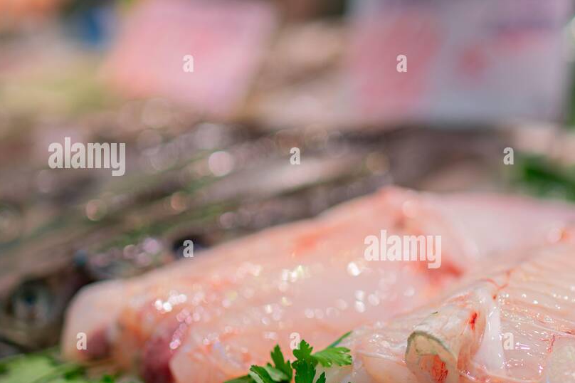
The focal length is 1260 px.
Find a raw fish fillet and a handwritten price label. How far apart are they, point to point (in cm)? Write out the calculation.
Raw fish fillet: at (295, 284), depth ≈ 54.4 cm
Handwritten price label: at (192, 46), depth ≈ 89.3 cm
Offset in the image plane ≈ 19.7 cm
Depth offset = 89.3 - 54.4 = 34.9 cm
Straight-line distance = √(offset in the image plane² + depth offset²) = √(19.7² + 34.9²) = 40.1 cm
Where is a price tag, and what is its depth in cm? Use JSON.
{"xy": [460, 38], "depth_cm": 77.4}
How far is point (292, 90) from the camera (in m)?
0.985
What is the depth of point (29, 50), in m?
1.058
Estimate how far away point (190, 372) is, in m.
0.521
